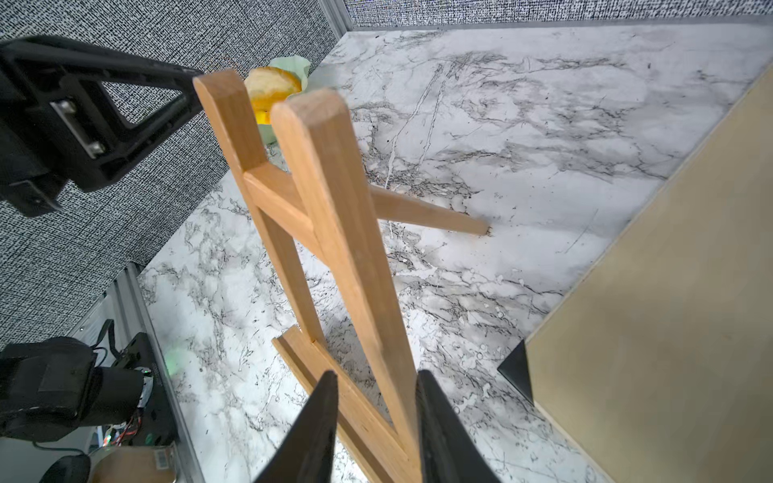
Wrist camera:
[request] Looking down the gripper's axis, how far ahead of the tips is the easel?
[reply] 1.2 centimeters ahead.
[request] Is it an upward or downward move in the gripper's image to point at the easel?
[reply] I'd say up.
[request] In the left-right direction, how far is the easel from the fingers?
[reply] Approximately 1.7 centimeters left.
